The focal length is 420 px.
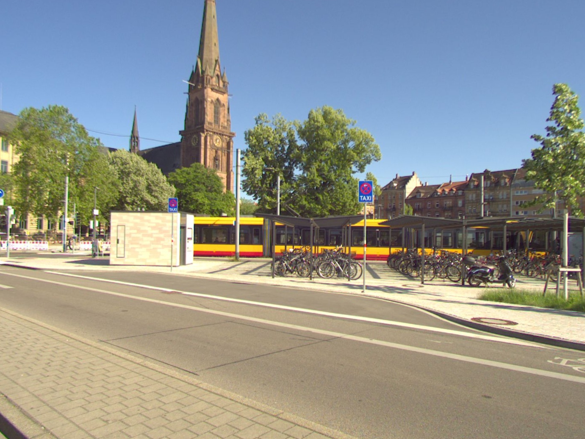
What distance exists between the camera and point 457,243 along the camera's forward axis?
104 ft

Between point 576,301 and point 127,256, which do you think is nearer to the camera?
point 576,301

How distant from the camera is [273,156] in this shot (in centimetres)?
6934

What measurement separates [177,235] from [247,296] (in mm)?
11594

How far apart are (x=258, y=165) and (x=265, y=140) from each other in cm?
750

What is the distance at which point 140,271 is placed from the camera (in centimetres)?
1932

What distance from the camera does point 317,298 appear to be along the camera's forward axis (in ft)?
36.8

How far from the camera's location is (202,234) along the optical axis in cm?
3338

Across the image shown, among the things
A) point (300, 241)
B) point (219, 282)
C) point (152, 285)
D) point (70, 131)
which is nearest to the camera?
point (152, 285)

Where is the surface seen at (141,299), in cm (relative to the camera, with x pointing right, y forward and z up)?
(-380, 1050, -196)

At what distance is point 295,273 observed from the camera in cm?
1715

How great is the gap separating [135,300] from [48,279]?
792 centimetres

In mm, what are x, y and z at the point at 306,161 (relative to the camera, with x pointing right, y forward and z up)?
(2107, 62745, 8309)

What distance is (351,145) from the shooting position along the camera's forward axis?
63072 mm

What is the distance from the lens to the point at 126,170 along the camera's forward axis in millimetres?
72216

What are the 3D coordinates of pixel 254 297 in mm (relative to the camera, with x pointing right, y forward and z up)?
(-1036, 11371, -2049)

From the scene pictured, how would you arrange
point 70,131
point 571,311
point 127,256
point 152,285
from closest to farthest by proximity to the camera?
point 571,311 < point 152,285 < point 127,256 < point 70,131

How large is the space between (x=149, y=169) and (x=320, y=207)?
35269 millimetres

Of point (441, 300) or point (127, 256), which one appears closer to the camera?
point (441, 300)

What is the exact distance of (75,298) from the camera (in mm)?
10297

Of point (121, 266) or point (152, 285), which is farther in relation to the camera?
point (121, 266)

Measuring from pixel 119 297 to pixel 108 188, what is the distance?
59.8 meters

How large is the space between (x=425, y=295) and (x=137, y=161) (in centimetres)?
6942
